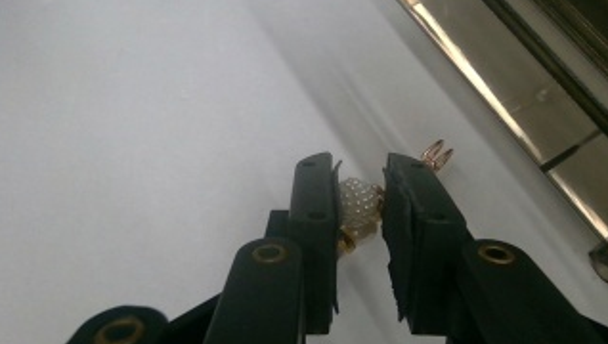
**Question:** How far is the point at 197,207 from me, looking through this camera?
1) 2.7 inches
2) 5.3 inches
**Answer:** 2

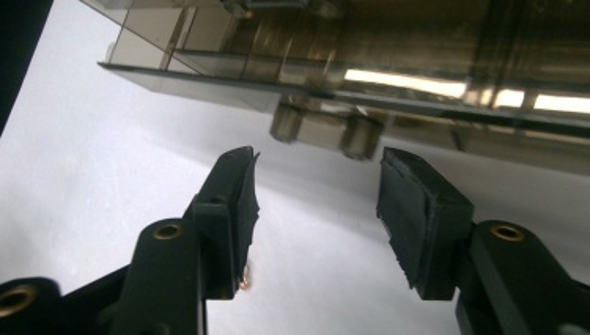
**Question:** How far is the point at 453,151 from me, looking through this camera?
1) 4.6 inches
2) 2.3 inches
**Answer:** 1

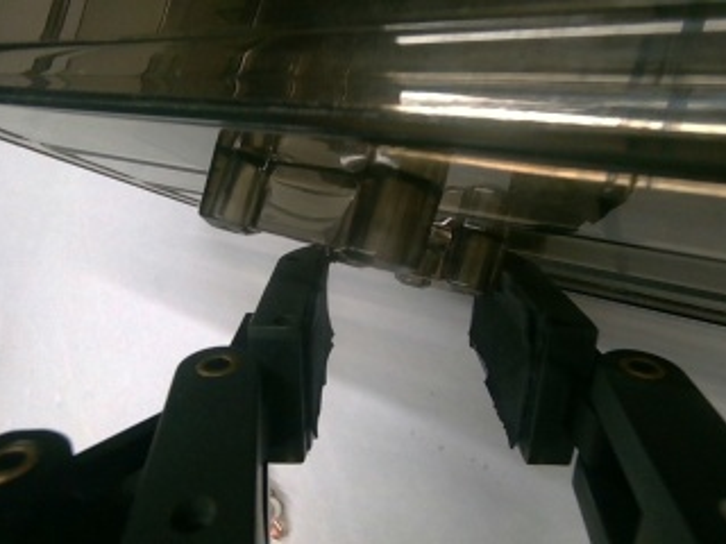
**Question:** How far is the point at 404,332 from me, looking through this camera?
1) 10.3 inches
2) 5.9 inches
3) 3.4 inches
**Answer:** 2

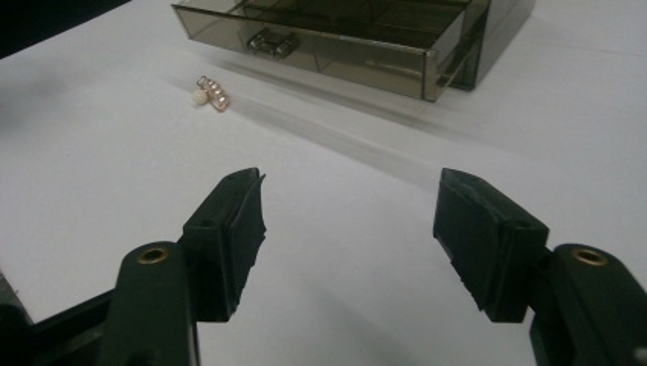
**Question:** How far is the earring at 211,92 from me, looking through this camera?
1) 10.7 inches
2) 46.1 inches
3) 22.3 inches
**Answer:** 1

